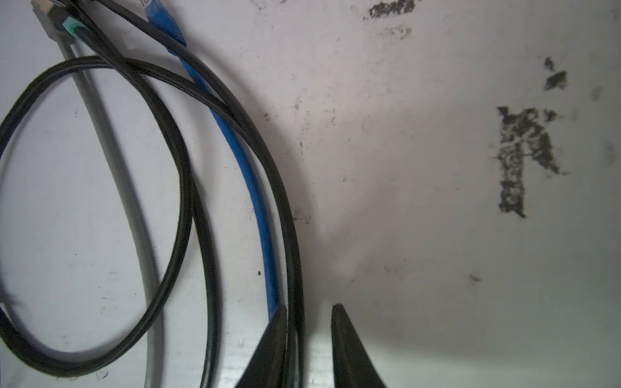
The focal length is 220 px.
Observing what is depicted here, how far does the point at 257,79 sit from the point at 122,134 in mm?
96

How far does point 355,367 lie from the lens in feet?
0.20

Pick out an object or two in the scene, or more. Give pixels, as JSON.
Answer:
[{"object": "black cable", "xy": [292, 235]}]

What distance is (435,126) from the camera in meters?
0.11

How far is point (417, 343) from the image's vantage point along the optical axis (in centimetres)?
10.0

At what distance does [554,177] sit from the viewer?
0.10m

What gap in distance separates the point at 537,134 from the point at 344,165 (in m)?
0.09

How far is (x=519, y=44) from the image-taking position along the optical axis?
0.10m

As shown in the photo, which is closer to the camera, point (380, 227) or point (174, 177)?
point (380, 227)

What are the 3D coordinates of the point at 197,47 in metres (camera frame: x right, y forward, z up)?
(-0.070, 0.135, 0.084)

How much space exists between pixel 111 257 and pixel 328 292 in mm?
137

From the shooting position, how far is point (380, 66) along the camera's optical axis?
4.45 inches

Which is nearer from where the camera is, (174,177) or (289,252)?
(289,252)

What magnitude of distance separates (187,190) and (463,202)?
0.14 metres

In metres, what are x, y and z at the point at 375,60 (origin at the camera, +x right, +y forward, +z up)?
(0.035, 0.114, 0.063)

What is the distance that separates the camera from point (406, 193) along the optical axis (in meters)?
0.11

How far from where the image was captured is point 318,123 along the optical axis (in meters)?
0.12
